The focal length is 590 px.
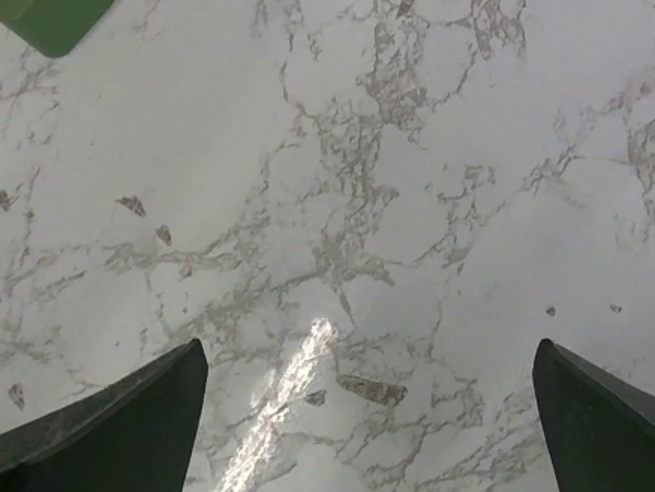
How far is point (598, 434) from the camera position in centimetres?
10.1

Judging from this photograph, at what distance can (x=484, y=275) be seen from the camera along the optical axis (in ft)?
0.70

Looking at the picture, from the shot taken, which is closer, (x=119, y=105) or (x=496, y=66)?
(x=496, y=66)

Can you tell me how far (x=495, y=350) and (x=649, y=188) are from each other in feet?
0.27

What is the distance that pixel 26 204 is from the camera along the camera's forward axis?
266 millimetres

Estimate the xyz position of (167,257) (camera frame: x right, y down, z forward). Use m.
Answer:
(-0.065, 0.005, 0.245)

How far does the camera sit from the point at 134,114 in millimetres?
263

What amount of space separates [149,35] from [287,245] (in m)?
0.12

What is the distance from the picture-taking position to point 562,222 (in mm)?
212

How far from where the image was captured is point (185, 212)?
248 millimetres

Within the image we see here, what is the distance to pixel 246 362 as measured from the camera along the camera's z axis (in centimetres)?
22.9

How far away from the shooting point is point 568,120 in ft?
0.72

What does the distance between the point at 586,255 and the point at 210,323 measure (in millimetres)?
146

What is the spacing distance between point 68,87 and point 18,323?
10.5 cm

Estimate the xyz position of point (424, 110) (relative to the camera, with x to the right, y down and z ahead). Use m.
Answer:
(0.039, -0.054, 0.233)

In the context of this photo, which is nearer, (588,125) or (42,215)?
(588,125)

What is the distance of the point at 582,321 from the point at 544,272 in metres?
0.02

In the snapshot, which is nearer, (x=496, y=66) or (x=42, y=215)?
(x=496, y=66)

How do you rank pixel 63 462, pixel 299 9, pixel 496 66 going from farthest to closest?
pixel 299 9
pixel 496 66
pixel 63 462

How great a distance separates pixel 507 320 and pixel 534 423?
0.124 ft

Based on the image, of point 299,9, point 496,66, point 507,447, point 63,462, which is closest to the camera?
point 63,462

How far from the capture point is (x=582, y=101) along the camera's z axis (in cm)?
21.9

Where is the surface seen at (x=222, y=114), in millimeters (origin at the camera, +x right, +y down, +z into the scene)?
(-43, -55, 253)
